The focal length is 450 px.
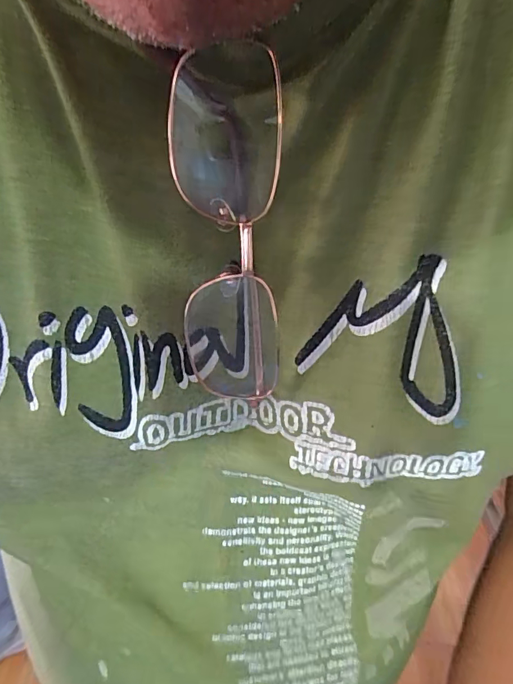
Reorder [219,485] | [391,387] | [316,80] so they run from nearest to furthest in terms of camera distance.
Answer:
1. [316,80]
2. [391,387]
3. [219,485]

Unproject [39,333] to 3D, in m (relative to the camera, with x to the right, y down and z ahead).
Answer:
(-0.074, -0.003, 0.152)

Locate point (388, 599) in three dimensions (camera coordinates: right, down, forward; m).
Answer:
(0.069, 0.134, 0.232)

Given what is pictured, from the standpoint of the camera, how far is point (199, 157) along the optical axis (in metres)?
0.15

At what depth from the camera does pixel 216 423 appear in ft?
0.63

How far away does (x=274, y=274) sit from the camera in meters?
0.16

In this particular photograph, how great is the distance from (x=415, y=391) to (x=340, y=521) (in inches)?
3.38

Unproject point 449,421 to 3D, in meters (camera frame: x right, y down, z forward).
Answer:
(0.072, 0.030, 0.167)

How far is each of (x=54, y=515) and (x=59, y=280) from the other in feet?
0.39

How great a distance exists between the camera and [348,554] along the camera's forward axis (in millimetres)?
222

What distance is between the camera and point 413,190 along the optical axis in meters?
0.14

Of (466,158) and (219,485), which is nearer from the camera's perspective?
(466,158)

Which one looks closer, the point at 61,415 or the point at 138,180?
the point at 138,180

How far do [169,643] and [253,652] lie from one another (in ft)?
0.14

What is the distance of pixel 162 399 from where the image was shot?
0.17m

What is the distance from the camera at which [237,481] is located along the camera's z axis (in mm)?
211

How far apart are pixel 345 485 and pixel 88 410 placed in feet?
0.35

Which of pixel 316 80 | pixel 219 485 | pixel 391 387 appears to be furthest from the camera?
pixel 219 485

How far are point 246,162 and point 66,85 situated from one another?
0.192 ft

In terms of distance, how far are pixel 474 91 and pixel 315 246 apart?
0.07m

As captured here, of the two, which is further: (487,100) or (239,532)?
(239,532)

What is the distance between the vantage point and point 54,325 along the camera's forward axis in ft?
0.50

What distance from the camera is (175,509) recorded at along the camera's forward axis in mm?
212
